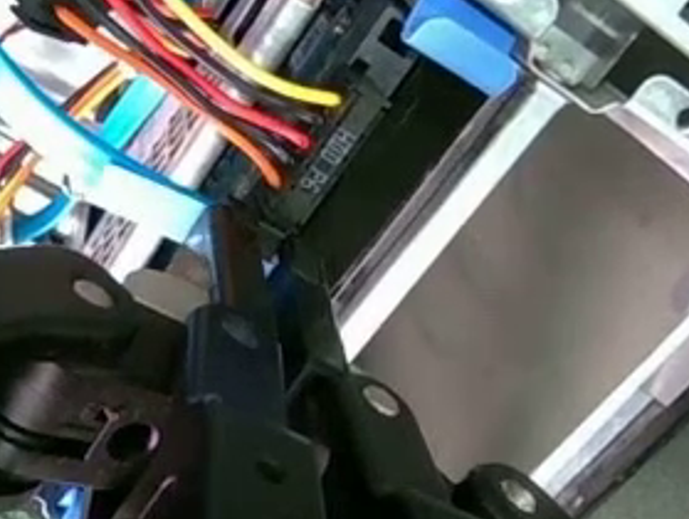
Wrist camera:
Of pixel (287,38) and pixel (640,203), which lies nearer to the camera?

Pixel (287,38)

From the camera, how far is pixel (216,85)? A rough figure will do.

~0.15 m

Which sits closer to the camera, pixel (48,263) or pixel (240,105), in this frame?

Pixel (48,263)

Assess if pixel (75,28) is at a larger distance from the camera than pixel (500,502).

Yes

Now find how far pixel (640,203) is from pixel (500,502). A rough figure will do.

~0.12 m

